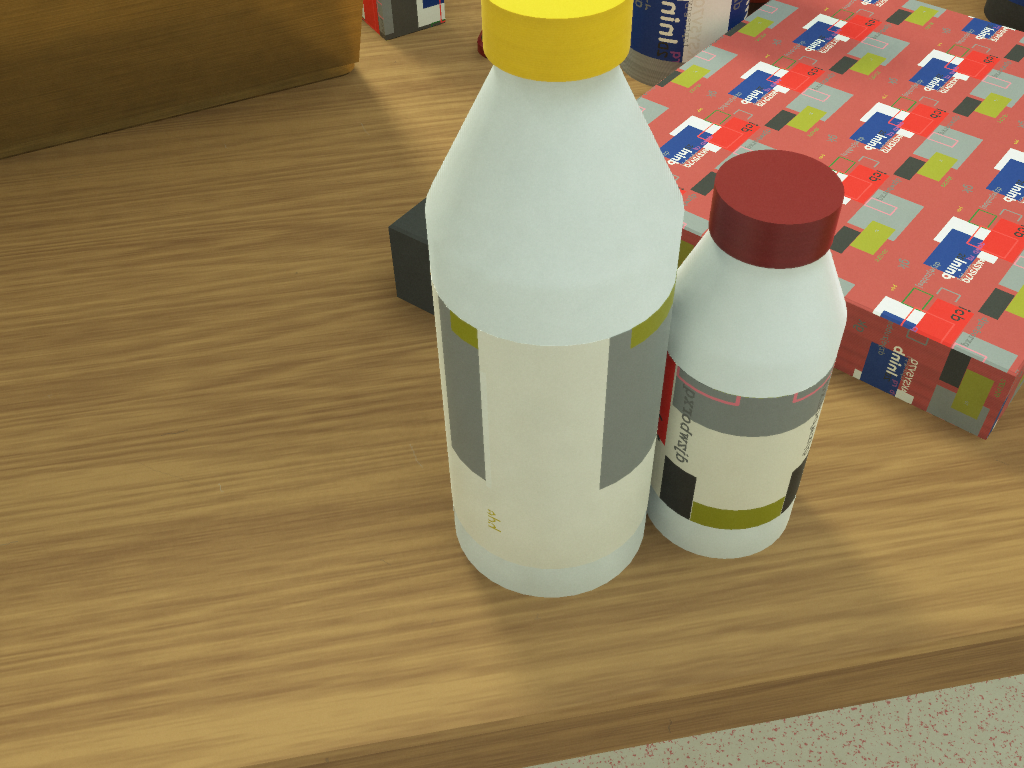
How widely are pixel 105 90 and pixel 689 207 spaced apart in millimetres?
263

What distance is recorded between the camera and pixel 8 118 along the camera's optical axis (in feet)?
1.47

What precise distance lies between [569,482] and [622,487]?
0.062 feet

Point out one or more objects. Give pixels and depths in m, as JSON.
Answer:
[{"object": "bottle", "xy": [748, 356], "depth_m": 0.255}]

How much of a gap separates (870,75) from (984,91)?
4.7 cm

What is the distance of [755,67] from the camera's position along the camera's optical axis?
45.4 cm

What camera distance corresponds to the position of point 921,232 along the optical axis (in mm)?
372

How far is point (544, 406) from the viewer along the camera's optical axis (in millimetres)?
246

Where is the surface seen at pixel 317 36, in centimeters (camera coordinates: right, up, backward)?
(-9.0, 16.1, -48.1)

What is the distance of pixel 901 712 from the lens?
116.7 centimetres

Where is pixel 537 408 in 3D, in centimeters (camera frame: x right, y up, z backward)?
(0.6, -0.6, -24.7)

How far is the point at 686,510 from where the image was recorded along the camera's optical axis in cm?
30.4

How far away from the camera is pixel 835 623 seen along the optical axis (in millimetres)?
299

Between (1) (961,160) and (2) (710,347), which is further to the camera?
(1) (961,160)

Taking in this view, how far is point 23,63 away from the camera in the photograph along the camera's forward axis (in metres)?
0.42

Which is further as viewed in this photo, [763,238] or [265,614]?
[265,614]

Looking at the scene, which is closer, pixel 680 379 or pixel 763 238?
pixel 763 238

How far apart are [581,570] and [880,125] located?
238 millimetres
